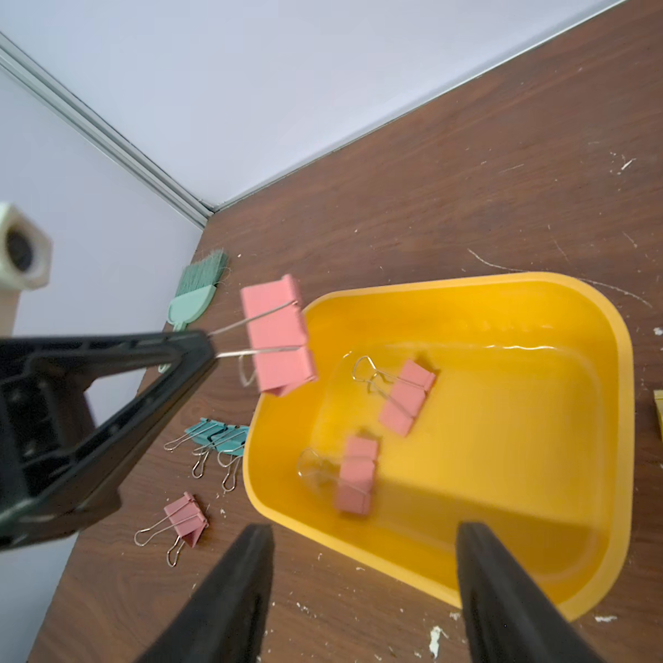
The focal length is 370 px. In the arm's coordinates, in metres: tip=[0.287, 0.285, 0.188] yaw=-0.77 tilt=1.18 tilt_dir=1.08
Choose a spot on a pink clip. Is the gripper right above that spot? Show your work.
Pink clip: pixel (285, 369)
Spot straight below the gripper: (517, 592)
Offset right in the picture: about -0.055 m
Offset up in the picture: about 0.079 m
Picture right, in the arm's axes = (cos(yaw), sin(yaw)) = (cos(-0.77), sin(-0.77)) = (0.718, -0.696)
Picture up, in the arm's axes = (-sin(yaw), cos(yaw)) = (0.696, 0.718)
Move = offset right * picture right + offset up * picture up = -0.055 * (0.718, -0.696) + 0.079 * (0.696, 0.718) = (0.015, 0.095) m
New position = tip + move = (0.287, 0.285) + (0.015, 0.095) = (0.302, 0.380) m
Length of the move = sqrt(0.015^2 + 0.095^2) = 0.096 m
Lined up (within 0.02 m)? 0.096 >= 0.02, so no
